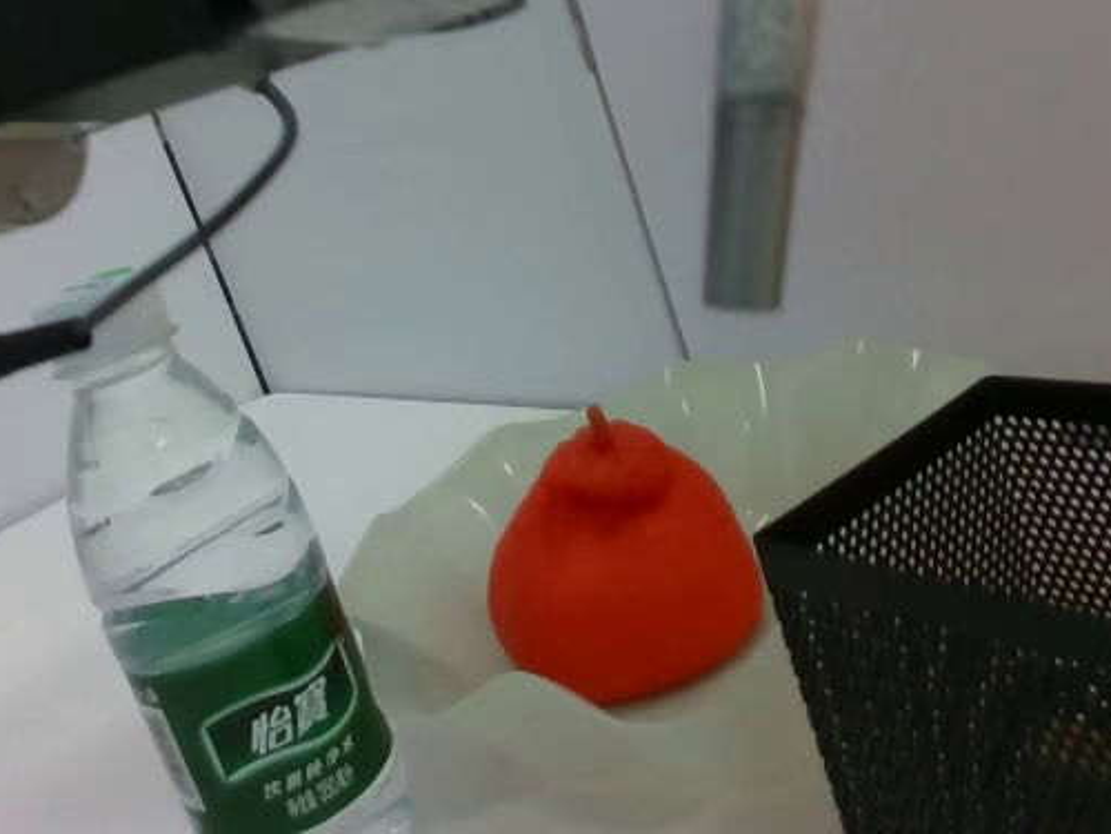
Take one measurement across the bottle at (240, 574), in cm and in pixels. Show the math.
Physical size ≈ 5.8 cm
Edges: (105, 628), (318, 544)
Size in pixels = √((318 - 105)² + (628 - 544)²) = 229 px
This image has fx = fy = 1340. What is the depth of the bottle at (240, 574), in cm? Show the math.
Distance = focal length × physical size / size in pixels = 1340 × 5.8 / 229 = 33.9 cm
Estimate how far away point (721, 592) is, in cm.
40.1
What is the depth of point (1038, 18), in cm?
42.8
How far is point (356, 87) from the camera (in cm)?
71.0
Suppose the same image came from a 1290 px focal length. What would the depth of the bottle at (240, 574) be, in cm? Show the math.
Distance = focal length × physical size / size in pixels = 1290 × 5.8 / 229 = 32.7 cm
